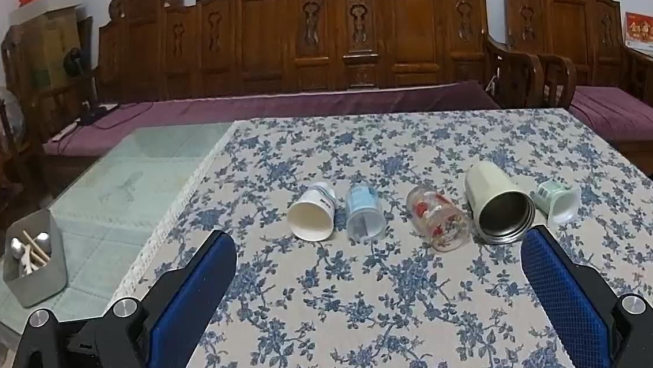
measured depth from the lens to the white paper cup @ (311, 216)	19.9 inches.
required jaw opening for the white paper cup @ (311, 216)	2.6 inches.
